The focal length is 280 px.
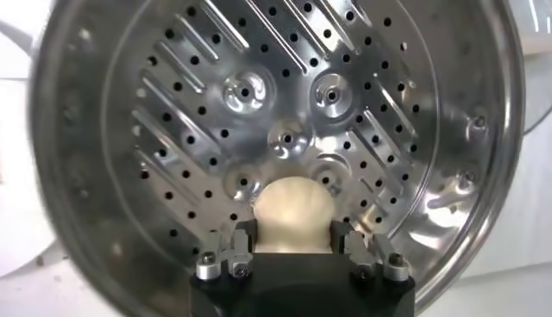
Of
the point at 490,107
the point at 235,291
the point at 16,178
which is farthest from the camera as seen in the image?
the point at 16,178

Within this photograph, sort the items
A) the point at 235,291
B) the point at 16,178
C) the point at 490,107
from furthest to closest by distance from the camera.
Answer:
the point at 16,178 → the point at 490,107 → the point at 235,291

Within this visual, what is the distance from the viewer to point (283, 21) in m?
0.216

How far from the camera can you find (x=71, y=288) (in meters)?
0.369

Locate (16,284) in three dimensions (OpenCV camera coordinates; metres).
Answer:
(-0.331, 0.158, 0.355)

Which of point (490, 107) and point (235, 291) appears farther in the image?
point (490, 107)

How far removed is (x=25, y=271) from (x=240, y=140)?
13.71 inches

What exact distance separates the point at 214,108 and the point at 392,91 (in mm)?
151

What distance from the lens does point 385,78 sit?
0.780 feet

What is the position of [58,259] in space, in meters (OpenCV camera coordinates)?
(-0.282, 0.128, 0.357)

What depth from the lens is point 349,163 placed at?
9.80 inches

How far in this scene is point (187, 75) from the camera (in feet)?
0.701

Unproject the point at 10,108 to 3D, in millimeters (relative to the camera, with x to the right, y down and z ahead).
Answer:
(-290, -56, 303)

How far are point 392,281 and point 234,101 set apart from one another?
0.536ft

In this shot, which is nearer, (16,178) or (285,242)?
(285,242)

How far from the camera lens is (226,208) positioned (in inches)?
10.21

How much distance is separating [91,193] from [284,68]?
168 mm

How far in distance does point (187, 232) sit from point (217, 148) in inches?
3.40

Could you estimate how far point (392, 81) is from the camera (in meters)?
0.239

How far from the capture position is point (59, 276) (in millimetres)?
362

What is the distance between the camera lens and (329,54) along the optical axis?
0.227 meters

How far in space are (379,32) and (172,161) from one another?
196 millimetres

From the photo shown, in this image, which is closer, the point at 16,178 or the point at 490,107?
the point at 490,107
